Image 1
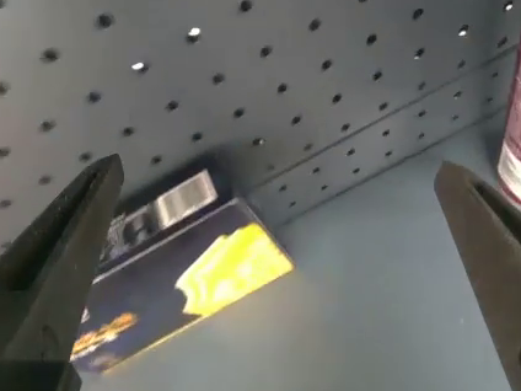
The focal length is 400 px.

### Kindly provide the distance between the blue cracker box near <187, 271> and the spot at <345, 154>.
12.2 cm

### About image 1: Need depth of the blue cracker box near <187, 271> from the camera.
22.3 cm

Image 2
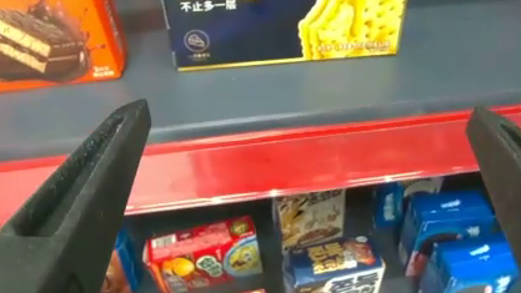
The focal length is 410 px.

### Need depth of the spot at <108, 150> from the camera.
10.0 cm

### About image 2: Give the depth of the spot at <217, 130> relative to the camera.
25.4 cm

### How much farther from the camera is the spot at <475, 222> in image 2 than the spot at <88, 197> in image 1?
41.9 cm

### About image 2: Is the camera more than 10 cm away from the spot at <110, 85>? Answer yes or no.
Yes

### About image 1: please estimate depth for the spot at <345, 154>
26.2 cm

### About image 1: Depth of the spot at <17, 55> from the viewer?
15.0 cm

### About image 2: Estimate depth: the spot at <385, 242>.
60.4 cm

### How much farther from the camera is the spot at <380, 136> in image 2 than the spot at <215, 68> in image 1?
6.7 cm

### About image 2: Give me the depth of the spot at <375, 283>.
46.2 cm

